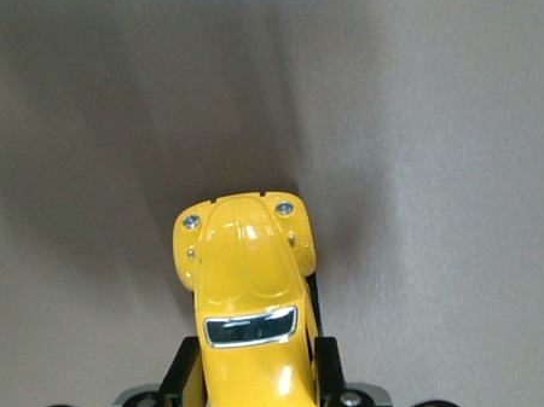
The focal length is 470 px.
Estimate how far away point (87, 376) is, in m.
0.177
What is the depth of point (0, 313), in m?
0.171
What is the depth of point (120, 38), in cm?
15.1
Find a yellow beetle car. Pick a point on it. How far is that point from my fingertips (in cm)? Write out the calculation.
Where the fingertips would meet: pixel (261, 359), depth ≈ 16.4 cm
Yellow beetle car: pixel (244, 254), depth ≈ 13.9 cm
Ahead = object depth - fingertip depth = 13.9 - 16.4 = -2.5 cm
Right of the fingertips ≈ -0.3 cm
Down from the fingertips ≈ -4.0 cm
Straight-line distance = √(ahead² + right² + down²) = √((-2.5)² + (-0.3)² + (-4.0)²) = 4.7 cm
